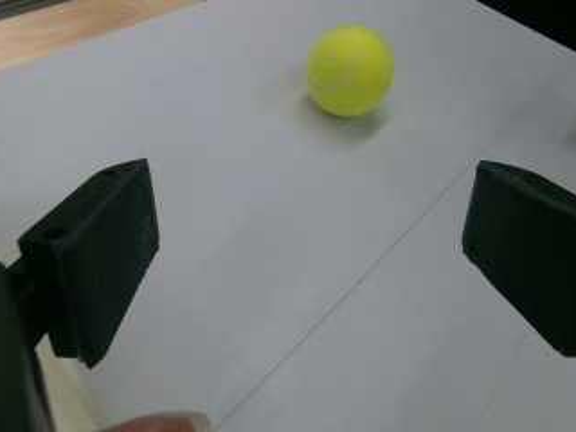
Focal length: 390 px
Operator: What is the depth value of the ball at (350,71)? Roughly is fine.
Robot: Approximately 11 in
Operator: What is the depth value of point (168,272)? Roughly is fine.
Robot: Approximately 9 in
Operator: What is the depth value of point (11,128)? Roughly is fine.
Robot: Approximately 10 in
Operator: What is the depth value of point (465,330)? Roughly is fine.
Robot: Approximately 9 in
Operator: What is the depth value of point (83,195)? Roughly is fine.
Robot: Approximately 3 in
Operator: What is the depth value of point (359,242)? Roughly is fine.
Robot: Approximately 10 in
